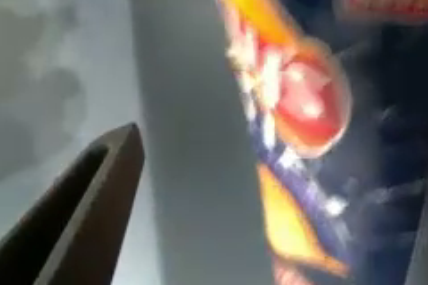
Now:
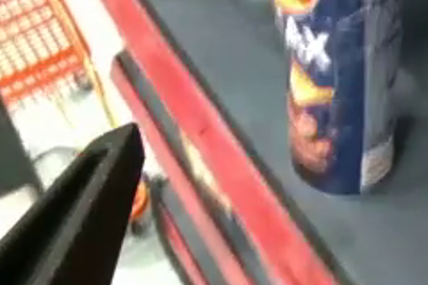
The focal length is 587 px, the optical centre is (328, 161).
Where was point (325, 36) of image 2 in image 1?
moved
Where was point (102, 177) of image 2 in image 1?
on the gripper
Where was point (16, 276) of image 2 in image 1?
on the gripper
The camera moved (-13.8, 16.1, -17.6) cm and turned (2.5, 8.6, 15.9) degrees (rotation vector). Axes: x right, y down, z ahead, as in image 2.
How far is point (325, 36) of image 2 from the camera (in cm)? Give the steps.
Match in image 1: it moved, so can't triangulate
Depth by eye ≈ 24.4 cm
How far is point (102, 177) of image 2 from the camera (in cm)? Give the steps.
Match in image 1: it moves with the camera, so can't triangulate
Depth by eye ≈ 10.2 cm
